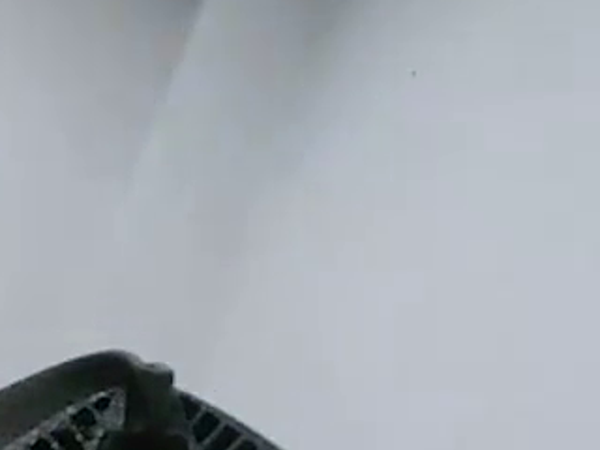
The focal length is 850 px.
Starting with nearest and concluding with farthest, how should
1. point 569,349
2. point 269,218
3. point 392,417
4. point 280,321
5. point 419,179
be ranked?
point 569,349
point 392,417
point 419,179
point 280,321
point 269,218

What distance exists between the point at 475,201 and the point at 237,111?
101.4cm

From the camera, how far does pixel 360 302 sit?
1370mm

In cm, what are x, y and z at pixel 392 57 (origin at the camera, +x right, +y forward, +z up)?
(17.1, 164.4, 31.4)

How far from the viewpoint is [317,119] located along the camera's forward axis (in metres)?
1.865

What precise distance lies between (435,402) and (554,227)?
0.259m

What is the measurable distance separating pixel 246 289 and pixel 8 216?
2.262 ft

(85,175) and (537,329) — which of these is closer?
(537,329)

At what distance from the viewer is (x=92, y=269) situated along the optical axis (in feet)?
6.967

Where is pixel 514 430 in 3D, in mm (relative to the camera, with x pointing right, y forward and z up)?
(232, 952, -224)

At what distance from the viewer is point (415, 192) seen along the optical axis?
53.81 inches

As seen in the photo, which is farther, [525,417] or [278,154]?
[278,154]

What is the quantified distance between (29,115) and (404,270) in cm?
125.2

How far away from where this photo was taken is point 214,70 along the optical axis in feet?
6.994

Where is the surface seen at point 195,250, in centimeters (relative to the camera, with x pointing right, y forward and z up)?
(-24.7, 201.6, -6.0)

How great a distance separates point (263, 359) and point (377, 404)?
433 mm

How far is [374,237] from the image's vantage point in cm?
142.1

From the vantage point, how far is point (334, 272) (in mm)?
1489

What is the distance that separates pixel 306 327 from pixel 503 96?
51.1 centimetres

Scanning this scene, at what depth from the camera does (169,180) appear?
2060mm

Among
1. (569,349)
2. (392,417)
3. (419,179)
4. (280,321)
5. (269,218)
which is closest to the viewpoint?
(569,349)

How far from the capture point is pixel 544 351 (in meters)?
0.963

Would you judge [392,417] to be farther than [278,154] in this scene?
No
